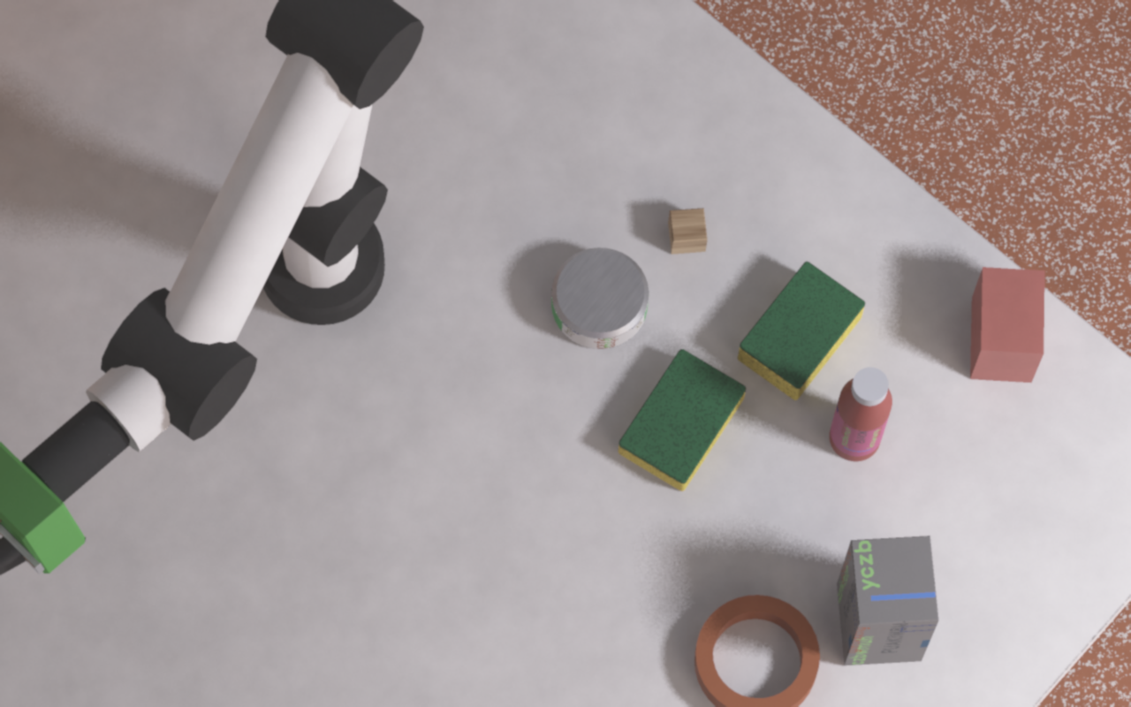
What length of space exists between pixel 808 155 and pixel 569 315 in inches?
10.83

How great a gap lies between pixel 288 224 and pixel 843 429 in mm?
543

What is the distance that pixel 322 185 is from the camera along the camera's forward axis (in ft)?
9.974

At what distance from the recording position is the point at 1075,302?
164.06 inches

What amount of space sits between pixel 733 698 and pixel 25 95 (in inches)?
33.07

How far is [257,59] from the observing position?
3.341 m

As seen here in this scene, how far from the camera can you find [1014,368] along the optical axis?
3220 millimetres

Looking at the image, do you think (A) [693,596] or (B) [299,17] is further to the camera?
(A) [693,596]

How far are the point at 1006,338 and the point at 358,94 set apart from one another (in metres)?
0.650

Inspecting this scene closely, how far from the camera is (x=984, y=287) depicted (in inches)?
125.98

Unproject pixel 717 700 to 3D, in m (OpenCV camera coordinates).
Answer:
(0.128, 0.293, 3.127)

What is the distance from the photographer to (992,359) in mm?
3200

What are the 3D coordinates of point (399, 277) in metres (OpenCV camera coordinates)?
(-0.146, -0.067, 3.272)

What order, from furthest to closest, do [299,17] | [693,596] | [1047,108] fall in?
[1047,108] > [693,596] > [299,17]

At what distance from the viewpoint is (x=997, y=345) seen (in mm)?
3182

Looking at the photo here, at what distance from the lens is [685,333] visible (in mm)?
3260

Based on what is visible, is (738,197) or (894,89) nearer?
(738,197)
